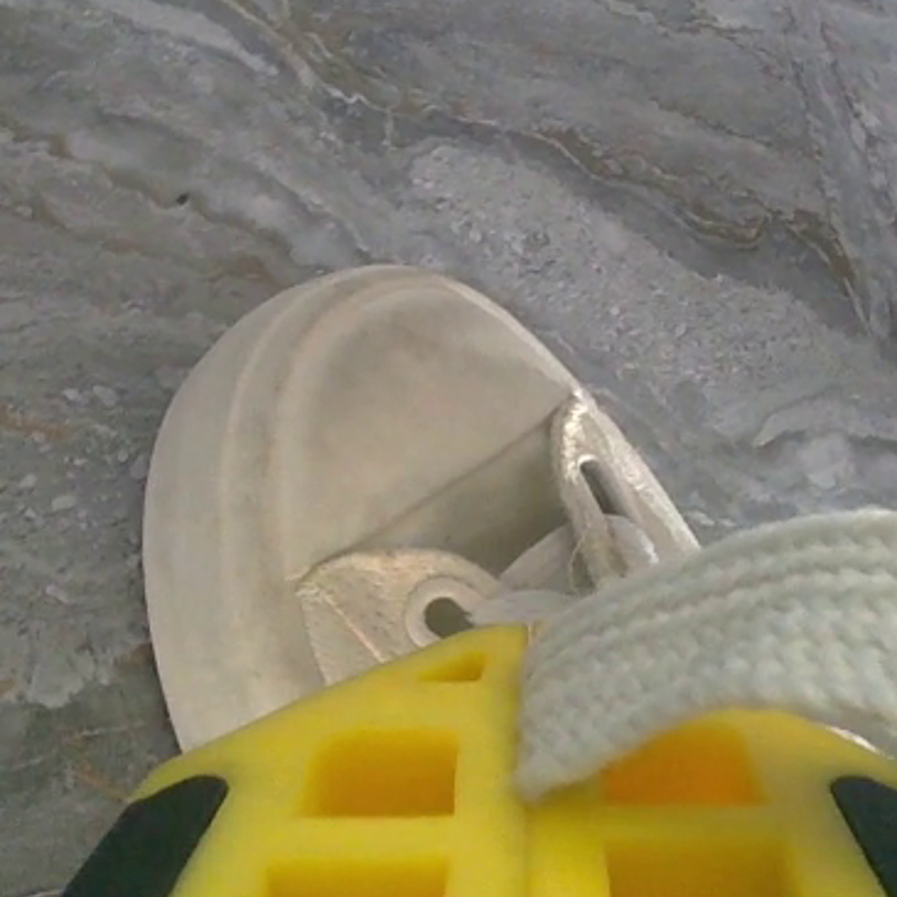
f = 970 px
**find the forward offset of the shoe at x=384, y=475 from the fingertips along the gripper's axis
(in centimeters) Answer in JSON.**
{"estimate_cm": 7.1}

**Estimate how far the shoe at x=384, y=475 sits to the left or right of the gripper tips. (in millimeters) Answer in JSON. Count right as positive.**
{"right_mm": -24}

